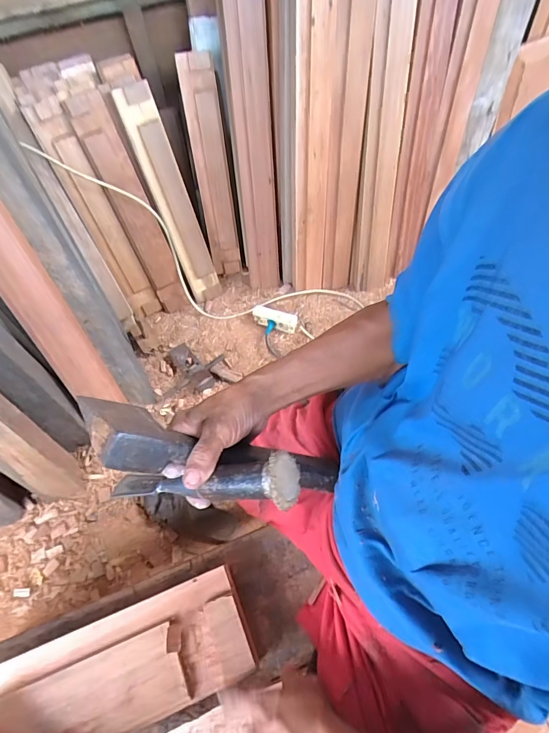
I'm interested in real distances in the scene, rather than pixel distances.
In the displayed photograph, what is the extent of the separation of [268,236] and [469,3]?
32.89 inches

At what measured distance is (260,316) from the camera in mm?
1484

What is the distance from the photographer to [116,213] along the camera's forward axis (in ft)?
4.055

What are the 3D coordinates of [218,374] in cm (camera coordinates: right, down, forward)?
(-18.2, 2.6, 135.8)

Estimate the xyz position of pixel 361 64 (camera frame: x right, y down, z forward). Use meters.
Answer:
(0.252, -0.877, 1.201)

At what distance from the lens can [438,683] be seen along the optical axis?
410 mm

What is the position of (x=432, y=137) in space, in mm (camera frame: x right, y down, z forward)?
(507, -732, 1323)

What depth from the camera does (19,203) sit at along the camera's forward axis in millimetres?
896

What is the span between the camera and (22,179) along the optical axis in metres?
0.899

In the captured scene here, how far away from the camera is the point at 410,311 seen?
38.7cm

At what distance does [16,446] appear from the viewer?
3.272 feet

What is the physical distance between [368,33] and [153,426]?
1.327 m

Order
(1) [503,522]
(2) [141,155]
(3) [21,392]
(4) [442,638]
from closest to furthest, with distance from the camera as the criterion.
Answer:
(1) [503,522], (4) [442,638], (3) [21,392], (2) [141,155]

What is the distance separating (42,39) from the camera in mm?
1091

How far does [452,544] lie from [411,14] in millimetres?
1380

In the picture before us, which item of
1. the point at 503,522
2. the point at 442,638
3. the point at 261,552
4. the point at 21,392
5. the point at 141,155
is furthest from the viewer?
the point at 141,155

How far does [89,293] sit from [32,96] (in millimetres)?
500

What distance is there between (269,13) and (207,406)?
1.921 m

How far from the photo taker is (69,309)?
3.450ft

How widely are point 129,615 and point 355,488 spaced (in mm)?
345

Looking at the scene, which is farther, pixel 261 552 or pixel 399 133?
pixel 399 133

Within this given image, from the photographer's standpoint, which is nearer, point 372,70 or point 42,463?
point 42,463

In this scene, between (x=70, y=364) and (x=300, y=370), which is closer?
(x=300, y=370)
